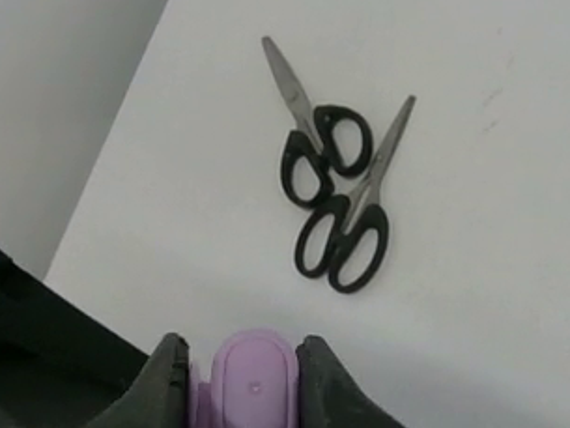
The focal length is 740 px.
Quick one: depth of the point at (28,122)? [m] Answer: 0.667 m
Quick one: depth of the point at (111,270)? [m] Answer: 0.552 m
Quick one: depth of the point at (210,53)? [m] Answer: 0.565 m
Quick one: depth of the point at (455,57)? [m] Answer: 0.407 m
